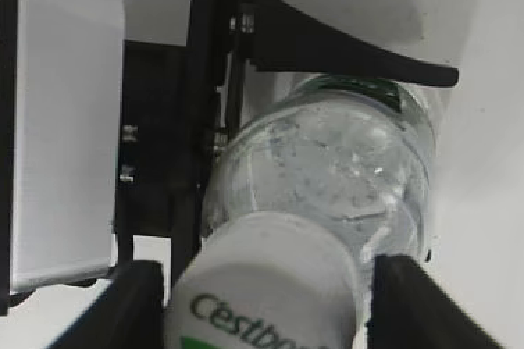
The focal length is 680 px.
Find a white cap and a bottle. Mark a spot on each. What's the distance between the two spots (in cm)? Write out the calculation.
White cap: at (263, 316), depth ≈ 10.4 cm
Bottle: at (318, 191), depth ≈ 14.7 cm
Offset across the image ≈ 2.1 cm
Depth offset = 14.7 - 10.4 = 4.3 cm
Straight-line distance = √(offset across the image² + depth offset²) = √(2.1² + 4.3²) = 4.8 cm
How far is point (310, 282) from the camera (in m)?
0.103
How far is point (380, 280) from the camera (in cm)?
10.9
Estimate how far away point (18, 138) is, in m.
0.143
